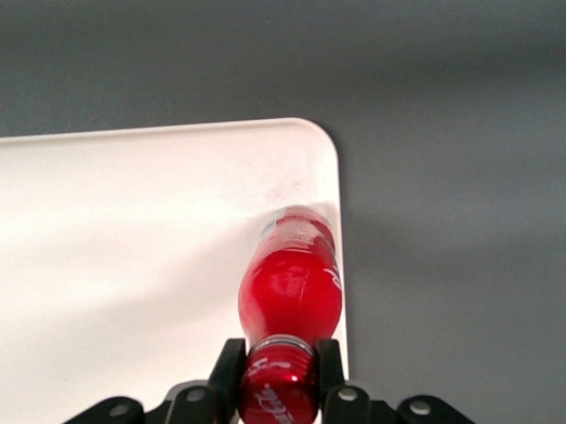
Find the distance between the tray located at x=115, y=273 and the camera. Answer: The distance from the camera to the tray located at x=115, y=273 is 34.5 cm.
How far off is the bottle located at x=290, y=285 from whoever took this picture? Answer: The bottle located at x=290, y=285 sits 17.2 cm from the camera.
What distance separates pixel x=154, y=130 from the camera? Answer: The distance from the camera to pixel x=154, y=130 is 32.6 cm.
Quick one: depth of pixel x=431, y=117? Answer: From the lens, pixel x=431, y=117 is about 32.2 cm away.
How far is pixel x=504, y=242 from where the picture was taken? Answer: Looking through the camera, pixel x=504, y=242 is about 33.7 cm away.
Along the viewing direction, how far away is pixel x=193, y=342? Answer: The distance from the camera to pixel x=193, y=342 is 35.3 cm.
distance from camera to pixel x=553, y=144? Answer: Pixel x=553, y=144 appears at a camera distance of 32.4 cm.
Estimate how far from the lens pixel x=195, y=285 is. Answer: The scene depth at pixel x=195, y=285 is 34.5 cm.
